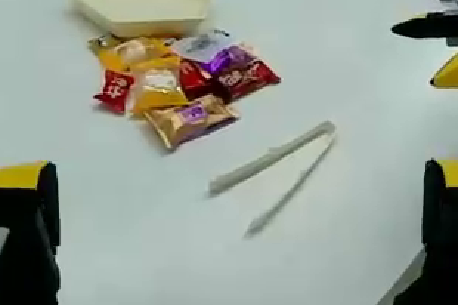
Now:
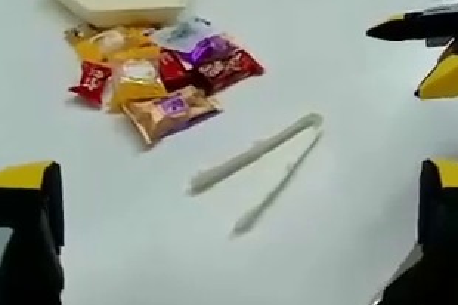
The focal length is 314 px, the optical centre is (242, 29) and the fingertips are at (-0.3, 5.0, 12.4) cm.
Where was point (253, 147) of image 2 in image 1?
[268, 153]
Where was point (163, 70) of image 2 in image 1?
[183, 79]
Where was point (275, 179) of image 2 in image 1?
[289, 184]
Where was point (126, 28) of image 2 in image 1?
[148, 39]
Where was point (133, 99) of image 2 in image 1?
[155, 107]
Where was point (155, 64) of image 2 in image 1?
[176, 73]
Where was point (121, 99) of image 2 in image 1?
[144, 107]
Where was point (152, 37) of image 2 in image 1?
[173, 48]
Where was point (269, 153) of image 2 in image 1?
[284, 159]
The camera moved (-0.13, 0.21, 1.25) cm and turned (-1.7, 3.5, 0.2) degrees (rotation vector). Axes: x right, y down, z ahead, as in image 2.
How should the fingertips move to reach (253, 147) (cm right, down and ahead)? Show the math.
In image 1: (268, 153)
Lens distortion: small
Corrected for the turn = (268, 153) rotated by (1.7, -3.5, -0.2) degrees = (249, 142)
Disparity in y = 142 - 147 = -5 px, too small to triangulate
Depth by eye: about 24.3 cm
Right of the camera: about 0.9 cm
Down from the camera: about 9.6 cm
Offset = (right, down, depth) - fingertips = (0.9, 9.6, 24.3) - (-0.3, 5.0, 12.4) = (1.2, 4.6, 11.9) cm
Between the fingers? no
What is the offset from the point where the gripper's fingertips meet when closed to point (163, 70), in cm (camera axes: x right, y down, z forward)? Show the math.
In image 1: (183, 79)
Lens distortion: small
Corrected for the turn = (183, 79) rotated by (1.7, -3.5, -0.2) degrees = (163, 70)
Disparity in x = 163 - 163 = 0 px, too small to triangulate
Depth by eye: about 28.9 cm
Right of the camera: about -7.6 cm
Down from the camera: about 3.9 cm
Offset = (right, down, depth) - fingertips = (-7.6, 3.9, 28.9) - (-0.3, 5.0, 12.4) = (-7.3, -1.1, 16.5) cm
Between the fingers? no
